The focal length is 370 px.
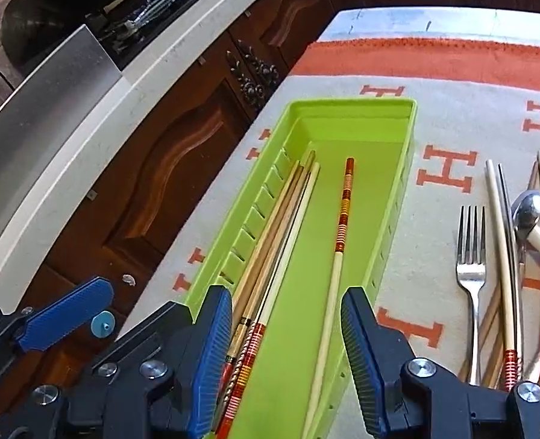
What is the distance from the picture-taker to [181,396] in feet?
0.247

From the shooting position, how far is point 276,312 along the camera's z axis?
26.3 centimetres

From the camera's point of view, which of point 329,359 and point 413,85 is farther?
point 413,85

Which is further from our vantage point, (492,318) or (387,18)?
(387,18)

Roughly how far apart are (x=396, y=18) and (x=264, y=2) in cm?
23.8

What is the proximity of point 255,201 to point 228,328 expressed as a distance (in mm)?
191

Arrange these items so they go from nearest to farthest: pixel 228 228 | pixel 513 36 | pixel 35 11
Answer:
pixel 228 228
pixel 513 36
pixel 35 11

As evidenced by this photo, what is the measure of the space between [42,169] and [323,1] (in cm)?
66.5

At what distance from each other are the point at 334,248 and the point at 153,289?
0.171m

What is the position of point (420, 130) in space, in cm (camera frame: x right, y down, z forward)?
(13.6, -8.0, 31.0)

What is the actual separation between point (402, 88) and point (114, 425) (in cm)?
37.9

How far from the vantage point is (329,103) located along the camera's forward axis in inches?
12.30

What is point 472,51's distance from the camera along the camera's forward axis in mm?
340

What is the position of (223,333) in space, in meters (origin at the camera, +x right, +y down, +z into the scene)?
(-0.014, 0.034, 0.106)

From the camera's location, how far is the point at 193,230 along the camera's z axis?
1.155ft

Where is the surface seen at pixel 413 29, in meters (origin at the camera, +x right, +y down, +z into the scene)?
(0.187, -0.250, 0.414)

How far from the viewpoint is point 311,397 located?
0.713 feet

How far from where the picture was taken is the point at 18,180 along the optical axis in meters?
0.349

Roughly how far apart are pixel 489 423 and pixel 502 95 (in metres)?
0.332

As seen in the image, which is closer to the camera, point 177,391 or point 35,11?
point 177,391

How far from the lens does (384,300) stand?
0.238m

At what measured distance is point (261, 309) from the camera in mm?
265

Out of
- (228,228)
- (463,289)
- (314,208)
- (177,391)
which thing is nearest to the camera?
(177,391)
